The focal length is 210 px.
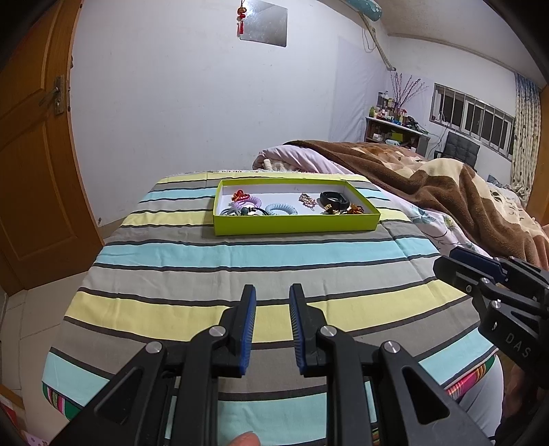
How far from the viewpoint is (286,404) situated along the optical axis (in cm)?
13.0

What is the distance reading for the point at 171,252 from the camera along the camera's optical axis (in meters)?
0.27

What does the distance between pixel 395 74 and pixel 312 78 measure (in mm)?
1502

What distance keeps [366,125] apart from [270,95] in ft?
4.69

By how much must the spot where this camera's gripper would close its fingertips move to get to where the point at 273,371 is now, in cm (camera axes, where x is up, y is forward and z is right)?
(-8.3, 2.5, 0.3)

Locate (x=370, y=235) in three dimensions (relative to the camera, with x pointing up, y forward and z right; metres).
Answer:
(0.001, 0.332, 0.169)

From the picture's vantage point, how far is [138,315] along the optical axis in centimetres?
18.6

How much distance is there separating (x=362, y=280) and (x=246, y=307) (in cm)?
20.3

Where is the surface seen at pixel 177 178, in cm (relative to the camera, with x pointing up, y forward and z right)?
(15.1, 50.3, -24.7)

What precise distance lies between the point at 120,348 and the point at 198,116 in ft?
4.33

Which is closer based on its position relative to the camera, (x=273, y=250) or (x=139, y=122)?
(x=273, y=250)

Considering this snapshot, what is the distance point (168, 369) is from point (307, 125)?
1.90 meters

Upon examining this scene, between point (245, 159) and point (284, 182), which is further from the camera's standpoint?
point (245, 159)

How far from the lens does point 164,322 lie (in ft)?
0.61

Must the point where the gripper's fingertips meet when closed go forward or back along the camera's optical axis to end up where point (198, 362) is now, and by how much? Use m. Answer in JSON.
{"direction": "back", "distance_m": 0.071}

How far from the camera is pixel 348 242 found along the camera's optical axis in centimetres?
31.4

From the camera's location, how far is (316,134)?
68.32 inches

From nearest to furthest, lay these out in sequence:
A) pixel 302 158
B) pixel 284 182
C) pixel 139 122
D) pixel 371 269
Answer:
1. pixel 371 269
2. pixel 284 182
3. pixel 302 158
4. pixel 139 122

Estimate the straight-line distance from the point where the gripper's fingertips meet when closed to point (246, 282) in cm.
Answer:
11.6

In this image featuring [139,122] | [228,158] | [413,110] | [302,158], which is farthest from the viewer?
[413,110]

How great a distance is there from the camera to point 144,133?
96.6 cm

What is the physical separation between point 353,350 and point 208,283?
20.1 cm

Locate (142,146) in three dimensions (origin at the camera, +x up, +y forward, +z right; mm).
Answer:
(531, 1001, -763)

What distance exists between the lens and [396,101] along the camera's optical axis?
1.92 m

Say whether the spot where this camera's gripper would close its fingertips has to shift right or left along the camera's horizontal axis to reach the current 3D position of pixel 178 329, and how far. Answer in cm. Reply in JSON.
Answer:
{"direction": "left", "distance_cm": 9.2}

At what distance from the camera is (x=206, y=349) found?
0.07m
